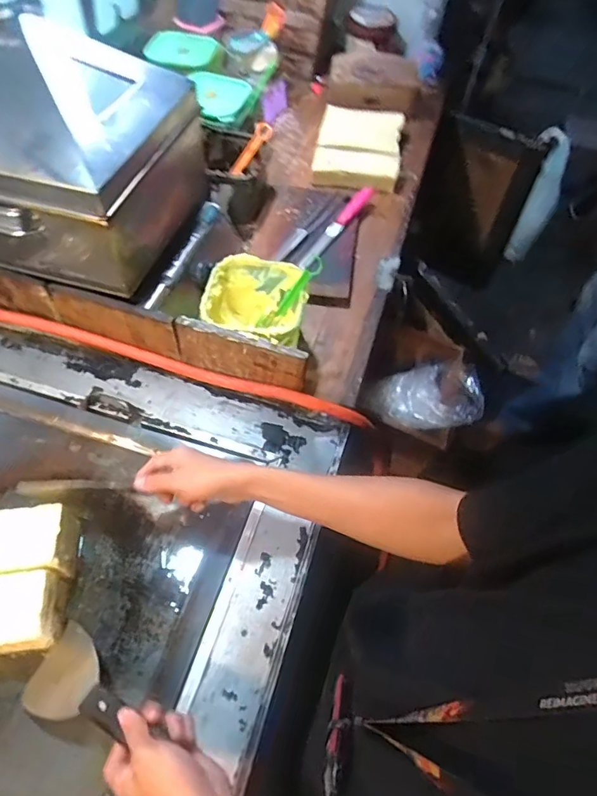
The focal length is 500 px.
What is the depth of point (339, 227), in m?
0.943
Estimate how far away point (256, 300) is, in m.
0.714
